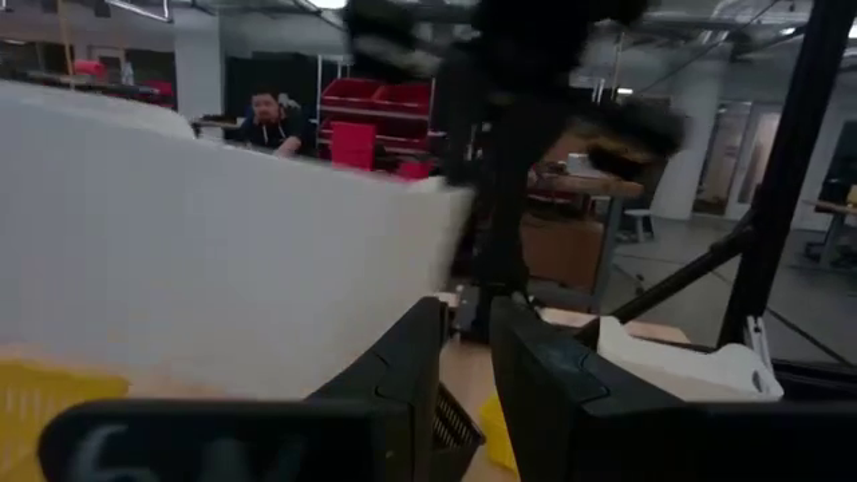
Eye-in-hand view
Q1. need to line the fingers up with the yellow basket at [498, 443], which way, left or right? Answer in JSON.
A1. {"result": "right"}

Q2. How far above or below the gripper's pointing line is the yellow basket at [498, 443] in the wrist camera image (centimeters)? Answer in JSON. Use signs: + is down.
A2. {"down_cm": 28.4}

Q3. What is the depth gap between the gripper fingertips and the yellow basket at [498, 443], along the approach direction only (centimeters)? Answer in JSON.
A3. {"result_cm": 24.6}

